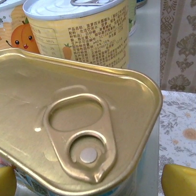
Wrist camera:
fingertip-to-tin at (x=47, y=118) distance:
44 mm.
